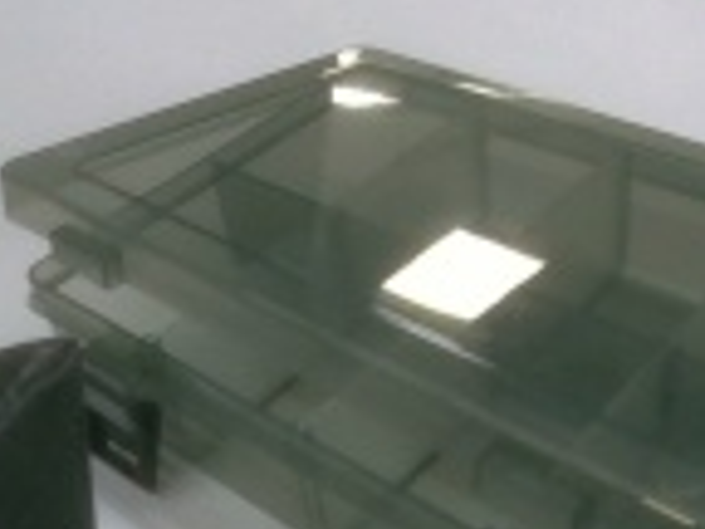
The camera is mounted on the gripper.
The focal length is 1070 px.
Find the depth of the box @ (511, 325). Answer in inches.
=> 10.1 inches
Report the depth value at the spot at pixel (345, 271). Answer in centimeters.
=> 27.8 centimeters
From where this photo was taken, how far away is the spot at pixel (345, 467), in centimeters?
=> 20.8 centimeters
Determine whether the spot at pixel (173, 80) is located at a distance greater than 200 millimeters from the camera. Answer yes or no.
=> yes
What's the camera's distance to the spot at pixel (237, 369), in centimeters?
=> 24.7 centimeters
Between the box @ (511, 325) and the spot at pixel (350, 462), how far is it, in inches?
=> 2.7 inches
